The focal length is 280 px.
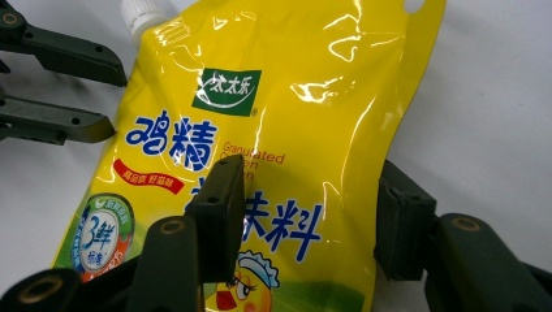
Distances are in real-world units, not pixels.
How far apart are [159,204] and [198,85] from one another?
48mm

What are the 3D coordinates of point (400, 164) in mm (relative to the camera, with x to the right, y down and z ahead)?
(47, 3, 106)

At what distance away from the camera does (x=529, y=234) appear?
0.091m

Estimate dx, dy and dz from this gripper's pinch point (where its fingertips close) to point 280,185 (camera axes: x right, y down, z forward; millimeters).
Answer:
(-7, 3, -23)

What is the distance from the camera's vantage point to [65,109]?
0.124 m

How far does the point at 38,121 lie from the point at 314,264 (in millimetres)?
128

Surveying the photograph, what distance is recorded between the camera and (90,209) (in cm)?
13.1

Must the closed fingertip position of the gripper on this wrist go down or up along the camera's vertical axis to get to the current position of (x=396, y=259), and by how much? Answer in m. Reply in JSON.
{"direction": "down", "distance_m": 0.019}

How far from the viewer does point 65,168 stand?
6.58 inches

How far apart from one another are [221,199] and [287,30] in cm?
6.4

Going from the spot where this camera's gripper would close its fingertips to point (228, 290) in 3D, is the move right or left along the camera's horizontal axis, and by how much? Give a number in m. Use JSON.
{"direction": "left", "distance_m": 0.023}

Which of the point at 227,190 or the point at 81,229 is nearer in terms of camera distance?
the point at 227,190

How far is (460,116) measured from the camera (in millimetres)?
101

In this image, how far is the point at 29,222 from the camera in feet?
0.566

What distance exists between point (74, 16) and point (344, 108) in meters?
0.193

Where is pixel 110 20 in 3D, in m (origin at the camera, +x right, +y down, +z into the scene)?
(-0.100, -0.082, 0.170)

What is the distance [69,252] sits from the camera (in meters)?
0.118

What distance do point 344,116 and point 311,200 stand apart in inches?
1.11

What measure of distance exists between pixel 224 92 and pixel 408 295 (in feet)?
0.307

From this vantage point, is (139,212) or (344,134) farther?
(139,212)

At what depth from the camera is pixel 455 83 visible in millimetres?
103

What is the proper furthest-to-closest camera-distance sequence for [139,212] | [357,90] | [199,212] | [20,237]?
[20,237]
[139,212]
[357,90]
[199,212]

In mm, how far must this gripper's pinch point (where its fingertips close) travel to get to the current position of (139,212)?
66

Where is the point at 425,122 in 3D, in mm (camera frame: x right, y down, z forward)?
(56, -12, 105)

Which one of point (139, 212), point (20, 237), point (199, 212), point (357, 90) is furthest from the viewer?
point (20, 237)

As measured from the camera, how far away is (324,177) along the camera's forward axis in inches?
3.40
